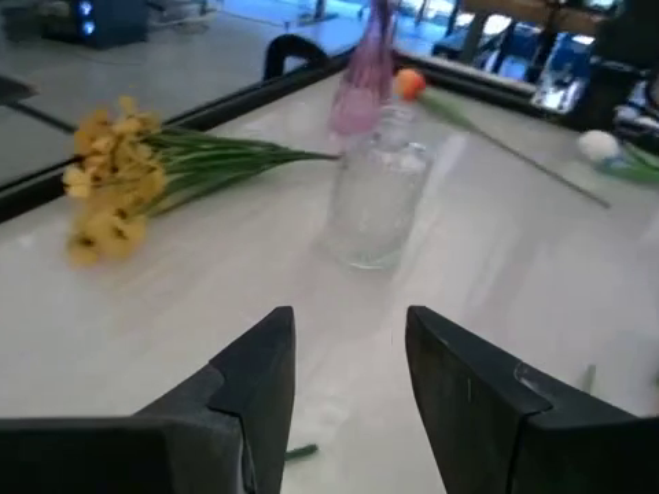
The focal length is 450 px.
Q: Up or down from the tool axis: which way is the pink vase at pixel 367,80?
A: Up
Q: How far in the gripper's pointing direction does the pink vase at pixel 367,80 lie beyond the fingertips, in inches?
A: ~16 inches
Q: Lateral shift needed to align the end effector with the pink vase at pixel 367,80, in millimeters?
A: Right by 51 millimeters
